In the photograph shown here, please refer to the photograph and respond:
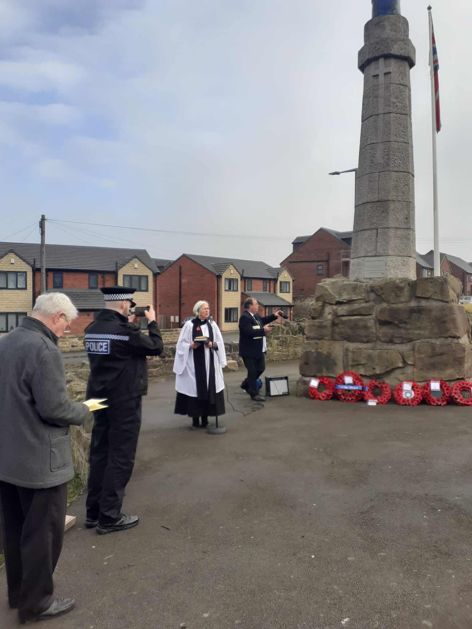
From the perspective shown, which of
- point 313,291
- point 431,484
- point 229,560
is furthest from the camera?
point 313,291

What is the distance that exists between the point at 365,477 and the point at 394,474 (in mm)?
310

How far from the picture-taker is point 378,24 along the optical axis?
820 cm

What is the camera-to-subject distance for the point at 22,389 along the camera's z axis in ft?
8.50

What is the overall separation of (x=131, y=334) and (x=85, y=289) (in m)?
36.1

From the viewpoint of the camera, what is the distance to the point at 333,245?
158ft

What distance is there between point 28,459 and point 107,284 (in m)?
38.9

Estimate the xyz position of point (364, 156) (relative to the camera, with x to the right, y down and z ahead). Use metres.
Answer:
(2.39, -2.94, 8.34)

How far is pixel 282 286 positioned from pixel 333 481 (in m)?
44.7

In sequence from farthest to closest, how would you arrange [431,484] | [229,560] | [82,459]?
[82,459] → [431,484] → [229,560]

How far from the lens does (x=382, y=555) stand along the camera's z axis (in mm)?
3066

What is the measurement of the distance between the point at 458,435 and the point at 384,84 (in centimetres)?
619

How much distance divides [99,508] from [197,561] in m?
1.10

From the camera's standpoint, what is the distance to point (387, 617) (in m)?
2.46

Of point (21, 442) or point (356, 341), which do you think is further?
point (356, 341)

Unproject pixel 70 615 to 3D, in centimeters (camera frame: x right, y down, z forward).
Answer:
(-96, 175, 261)

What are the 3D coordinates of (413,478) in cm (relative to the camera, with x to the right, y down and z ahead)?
(173, 161, 439)

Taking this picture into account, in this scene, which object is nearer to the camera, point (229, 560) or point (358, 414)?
point (229, 560)

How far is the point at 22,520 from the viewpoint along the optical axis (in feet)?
8.91

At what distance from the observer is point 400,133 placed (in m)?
8.05

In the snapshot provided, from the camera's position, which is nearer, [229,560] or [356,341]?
[229,560]

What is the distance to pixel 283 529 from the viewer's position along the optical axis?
11.5 feet

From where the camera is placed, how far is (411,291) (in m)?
7.67
